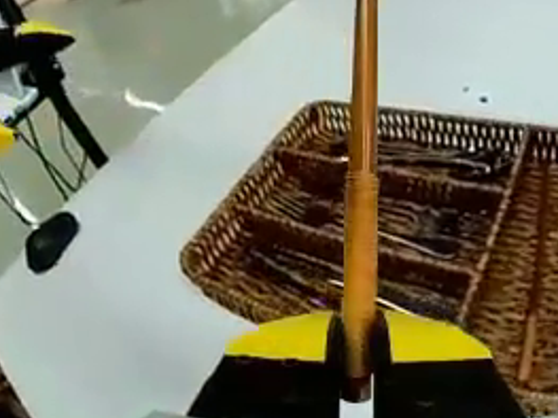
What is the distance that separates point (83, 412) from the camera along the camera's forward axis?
38.7 cm

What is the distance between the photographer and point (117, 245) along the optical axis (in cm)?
54.6

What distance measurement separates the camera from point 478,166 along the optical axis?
1.341 feet

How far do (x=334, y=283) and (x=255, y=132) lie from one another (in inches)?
11.12

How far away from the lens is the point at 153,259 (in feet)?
1.663

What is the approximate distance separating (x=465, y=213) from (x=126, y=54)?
3615 mm

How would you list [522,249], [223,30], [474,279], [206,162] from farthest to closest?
[223,30] → [206,162] → [522,249] → [474,279]

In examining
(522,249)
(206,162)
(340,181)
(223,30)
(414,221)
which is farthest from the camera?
(223,30)

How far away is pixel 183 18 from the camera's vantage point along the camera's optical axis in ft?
11.886

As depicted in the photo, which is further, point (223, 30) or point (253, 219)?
point (223, 30)

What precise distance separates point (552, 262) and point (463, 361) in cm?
30.5

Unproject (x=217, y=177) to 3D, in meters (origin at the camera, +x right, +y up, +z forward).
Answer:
(-0.078, 0.039, 0.568)

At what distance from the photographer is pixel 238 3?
3.402 m

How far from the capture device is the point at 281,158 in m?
0.491

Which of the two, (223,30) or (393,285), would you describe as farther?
(223,30)

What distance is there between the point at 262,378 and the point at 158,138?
25.37 inches

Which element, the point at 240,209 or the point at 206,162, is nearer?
the point at 240,209

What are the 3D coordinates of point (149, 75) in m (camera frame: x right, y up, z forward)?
(-0.940, 0.903, 2.985)

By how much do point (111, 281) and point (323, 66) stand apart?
1.440 ft

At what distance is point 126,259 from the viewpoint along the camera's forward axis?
1.713 ft

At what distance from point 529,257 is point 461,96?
0.251m

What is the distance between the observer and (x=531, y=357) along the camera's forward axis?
0.282 metres

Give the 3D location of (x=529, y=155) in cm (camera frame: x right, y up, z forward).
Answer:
(23.7, 4.3, 37.7)
